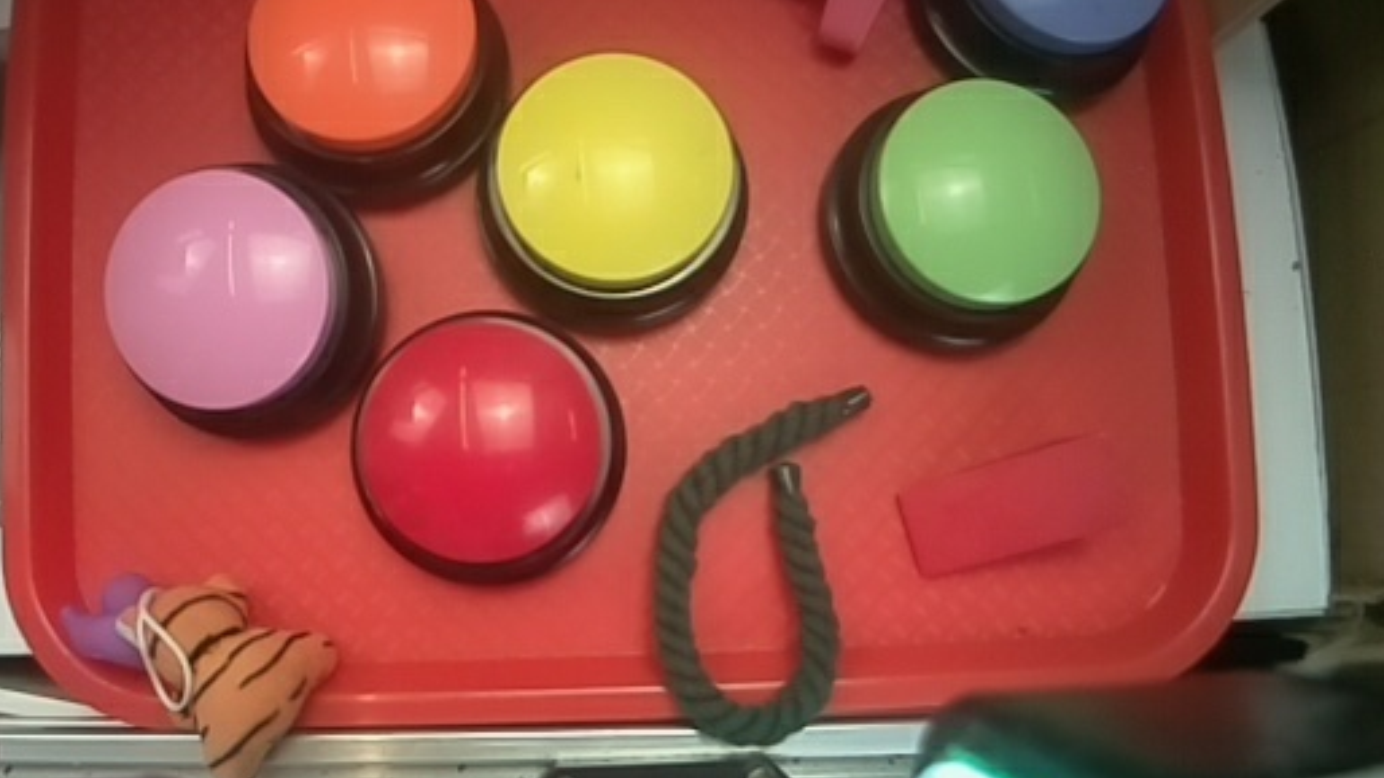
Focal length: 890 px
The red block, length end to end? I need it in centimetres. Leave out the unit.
7.0
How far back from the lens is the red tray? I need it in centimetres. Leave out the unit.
29.1
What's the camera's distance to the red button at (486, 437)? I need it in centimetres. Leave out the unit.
26.2
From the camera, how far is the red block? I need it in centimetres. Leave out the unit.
28.5
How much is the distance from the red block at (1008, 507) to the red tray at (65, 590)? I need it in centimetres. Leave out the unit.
31.2
